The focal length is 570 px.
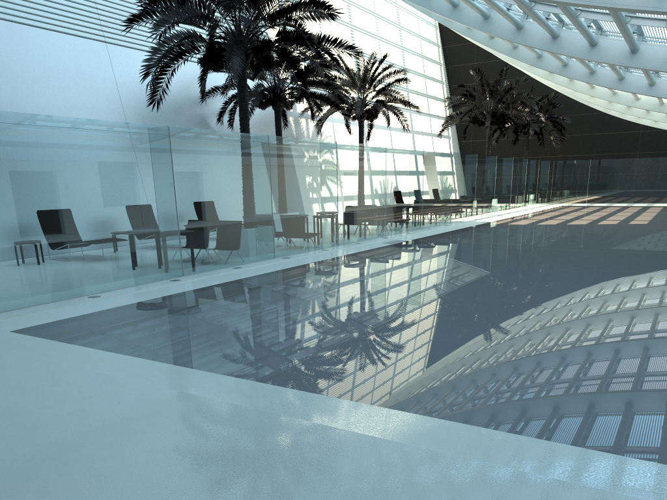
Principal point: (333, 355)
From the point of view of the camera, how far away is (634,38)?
12.3 meters

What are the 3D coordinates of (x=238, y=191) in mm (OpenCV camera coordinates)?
(-1952, -3377, 11695)

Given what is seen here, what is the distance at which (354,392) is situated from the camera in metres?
4.74

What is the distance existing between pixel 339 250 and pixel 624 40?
27.4 feet

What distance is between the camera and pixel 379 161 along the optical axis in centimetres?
1662

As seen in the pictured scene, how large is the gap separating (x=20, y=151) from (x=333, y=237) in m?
8.42

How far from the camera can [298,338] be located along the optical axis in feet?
21.2

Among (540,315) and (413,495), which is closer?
(413,495)

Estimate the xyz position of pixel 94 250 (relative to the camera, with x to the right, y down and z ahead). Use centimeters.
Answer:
(-381, -166, 903)

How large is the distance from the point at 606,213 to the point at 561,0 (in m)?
20.8

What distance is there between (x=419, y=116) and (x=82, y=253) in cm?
3067

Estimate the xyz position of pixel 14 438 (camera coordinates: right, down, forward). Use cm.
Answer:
(-220, 57, 391)

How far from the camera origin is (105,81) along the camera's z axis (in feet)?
53.9

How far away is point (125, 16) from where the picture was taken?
1724 centimetres

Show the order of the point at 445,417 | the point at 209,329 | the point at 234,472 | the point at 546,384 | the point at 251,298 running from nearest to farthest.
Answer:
the point at 234,472, the point at 445,417, the point at 546,384, the point at 209,329, the point at 251,298

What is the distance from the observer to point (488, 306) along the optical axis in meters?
7.86

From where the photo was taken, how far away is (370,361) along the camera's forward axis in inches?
219

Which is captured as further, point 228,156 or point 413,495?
point 228,156

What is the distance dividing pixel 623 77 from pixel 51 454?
21.0 m

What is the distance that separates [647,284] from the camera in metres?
9.16

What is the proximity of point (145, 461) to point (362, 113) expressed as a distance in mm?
22527

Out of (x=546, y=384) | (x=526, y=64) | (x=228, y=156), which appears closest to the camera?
(x=546, y=384)

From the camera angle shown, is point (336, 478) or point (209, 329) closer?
point (336, 478)
